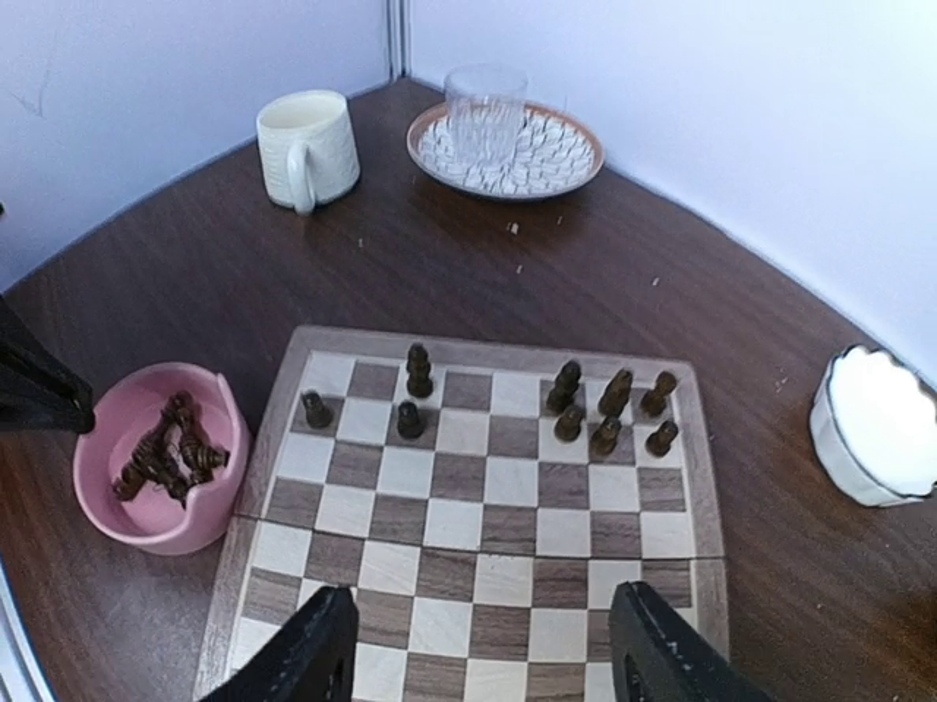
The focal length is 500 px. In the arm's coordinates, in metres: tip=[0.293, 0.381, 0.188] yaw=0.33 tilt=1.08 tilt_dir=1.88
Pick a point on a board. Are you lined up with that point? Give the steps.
Board: at (483, 540)
Going straight down, the gripper lands at: (473, 651)
Error right in the image ≈ 0.006 m
Error up in the image ≈ 0.061 m
Image right, in the arm's axes = (cos(yaw), sin(yaw)) = (cos(0.33), sin(0.33)) = (0.946, 0.324)
Image up, in the arm's axes = (-sin(yaw), cos(yaw)) = (-0.324, 0.946)
Move = error right · image right + error up · image up = 0.006 · (0.946, 0.324) + 0.061 · (-0.324, 0.946) = (-0.014, 0.060) m
New position = tip + move = (0.293, 0.381) + (-0.014, 0.060) = (0.279, 0.441) m
Distance to move = √((-0.014)² + 0.060²) = 0.062 m
Lined up (within 0.02 m)? 0.062 ≥ 0.02, so no
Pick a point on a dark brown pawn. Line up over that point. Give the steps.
Dark brown pawn: at (567, 427)
Going straight down, the gripper lands at: (473, 651)
Error right in the image ≈ 0.056 m
Error up in the image ≈ 0.124 m
Image right, in the arm's axes = (cos(yaw), sin(yaw)) = (cos(0.33), sin(0.33)) = (0.946, 0.324)
Image up, in the arm's axes = (-sin(yaw), cos(yaw)) = (-0.324, 0.946)
Move = error right · image right + error up · image up = 0.056 · (0.946, 0.324) + 0.124 · (-0.324, 0.946) = (0.013, 0.135) m
New position = tip + move = (0.293, 0.381) + (0.013, 0.135) = (0.306, 0.516) m
Distance to move = √(0.013² + 0.135²) = 0.136 m
Already lined up (within 0.02 m)? 0.136 ≥ 0.02, so no
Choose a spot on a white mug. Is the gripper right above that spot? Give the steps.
White mug: at (311, 142)
Going straight down, the gripper lands at: (473, 651)
Error right in the image ≈ -0.147 m
Error up in the image ≈ 0.389 m
Image right, in the arm's axes = (cos(yaw), sin(yaw)) = (cos(0.33), sin(0.33)) = (0.946, 0.324)
Image up, in the arm's axes = (-sin(yaw), cos(yaw)) = (-0.324, 0.946)
Move = error right · image right + error up · image up = -0.147 · (0.946, 0.324) + 0.389 · (-0.324, 0.946) = (-0.265, 0.320) m
New position = tip + move = (0.293, 0.381) + (-0.265, 0.320) = (0.028, 0.701) m
Distance to move = √((-0.265)² + 0.320²) = 0.415 m
Lined up (within 0.02 m)? 0.415 ≥ 0.02, so no
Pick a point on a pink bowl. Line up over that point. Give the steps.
Pink bowl: at (151, 522)
Going straight down, the gripper lands at: (473, 651)
Error right in the image ≈ -0.206 m
Error up in the image ≈ 0.058 m
Image right, in the arm's axes = (cos(yaw), sin(yaw)) = (cos(0.33), sin(0.33)) = (0.946, 0.324)
Image up, in the arm's axes = (-sin(yaw), cos(yaw)) = (-0.324, 0.946)
Move = error right · image right + error up · image up = -0.206 · (0.946, 0.324) + 0.058 · (-0.324, 0.946) = (-0.214, -0.012) m
New position = tip + move = (0.293, 0.381) + (-0.214, -0.012) = (0.079, 0.369) m
Distance to move = √((-0.214)² + (-0.012)²) = 0.214 m
Already lined up (within 0.02 m)? 0.214 ≥ 0.02, so no
